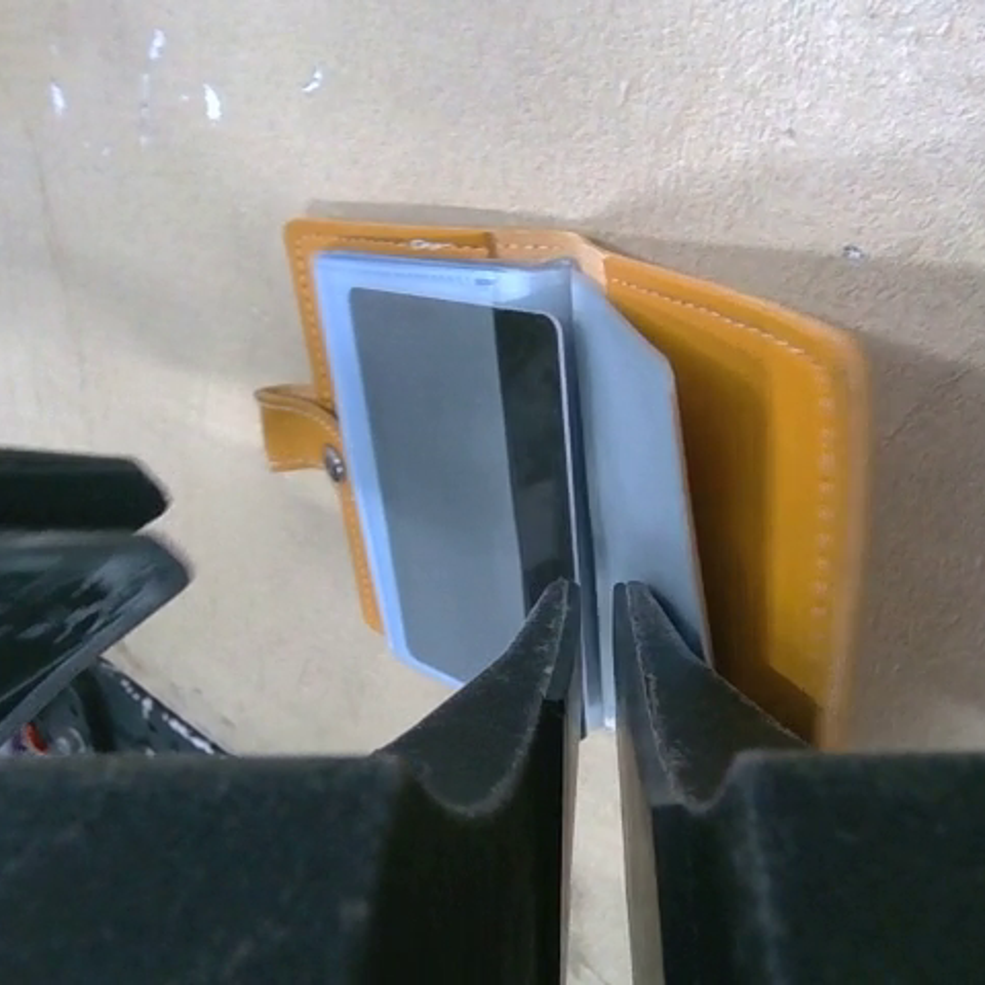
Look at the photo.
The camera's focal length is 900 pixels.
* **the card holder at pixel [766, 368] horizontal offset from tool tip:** Right by 2.3 centimeters
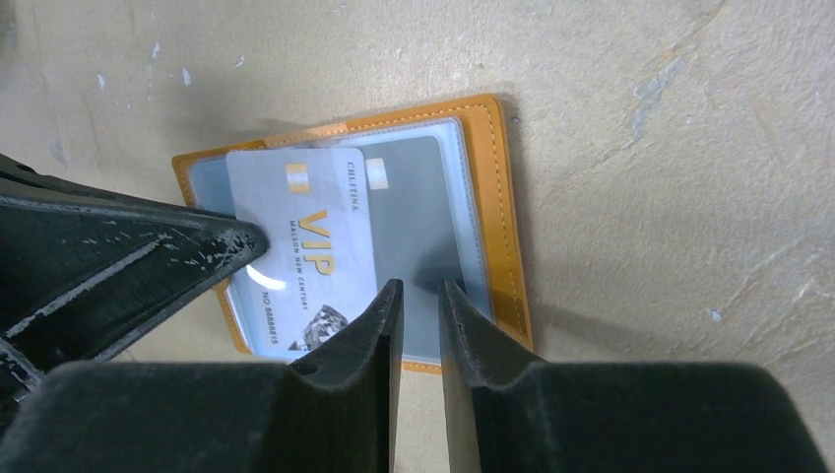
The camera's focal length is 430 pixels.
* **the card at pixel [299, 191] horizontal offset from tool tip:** Left by 4.5 centimeters
